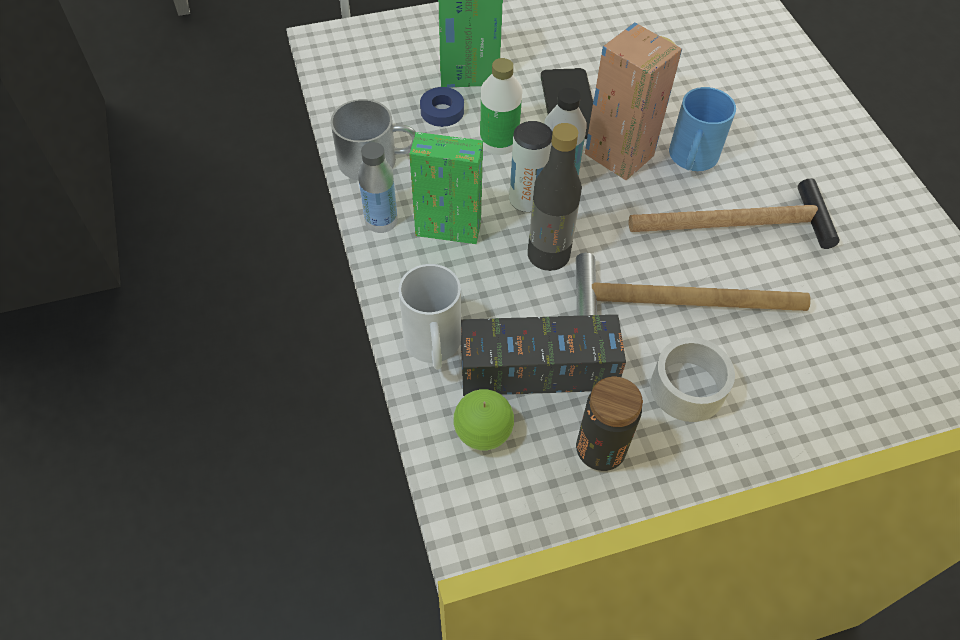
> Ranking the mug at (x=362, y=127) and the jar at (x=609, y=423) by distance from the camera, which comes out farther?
It's the mug.
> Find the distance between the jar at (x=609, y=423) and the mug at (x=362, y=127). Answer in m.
Just about 0.63 metres.
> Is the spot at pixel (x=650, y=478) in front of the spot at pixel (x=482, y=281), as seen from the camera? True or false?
true
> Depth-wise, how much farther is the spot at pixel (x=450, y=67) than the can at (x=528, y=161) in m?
About 0.20 metres further away.
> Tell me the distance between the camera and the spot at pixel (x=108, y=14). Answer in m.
Roughly 2.81 metres from the viewpoint.
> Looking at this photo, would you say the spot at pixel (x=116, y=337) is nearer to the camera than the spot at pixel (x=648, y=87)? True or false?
false
